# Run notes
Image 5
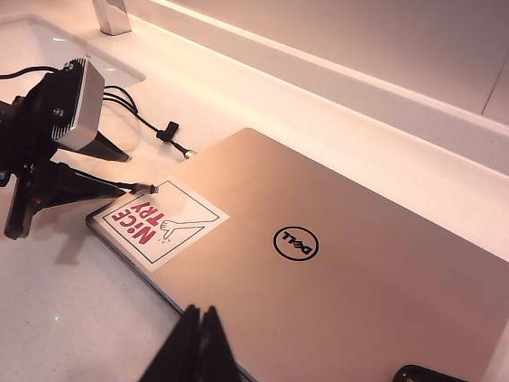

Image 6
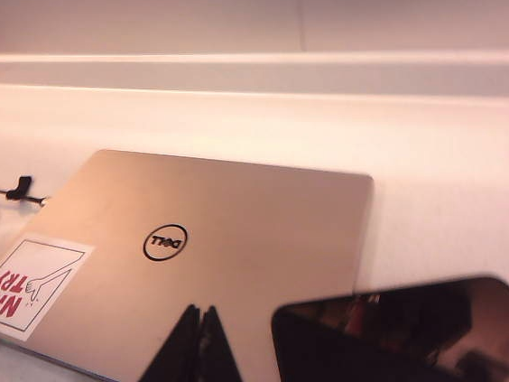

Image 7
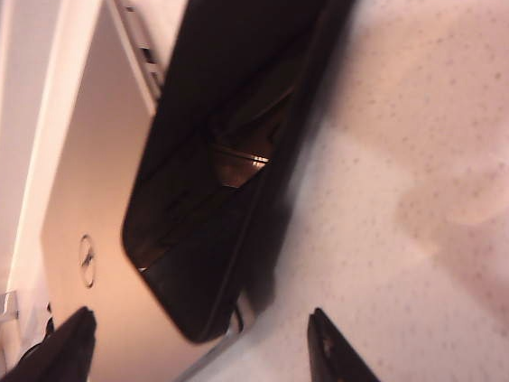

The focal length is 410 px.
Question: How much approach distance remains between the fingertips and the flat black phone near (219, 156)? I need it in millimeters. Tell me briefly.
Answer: 86 millimeters ahead.

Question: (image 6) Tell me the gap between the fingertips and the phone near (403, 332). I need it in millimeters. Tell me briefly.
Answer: I'd put it at 224 millimeters.

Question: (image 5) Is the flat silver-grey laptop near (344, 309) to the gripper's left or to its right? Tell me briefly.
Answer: Going by the photo, right.

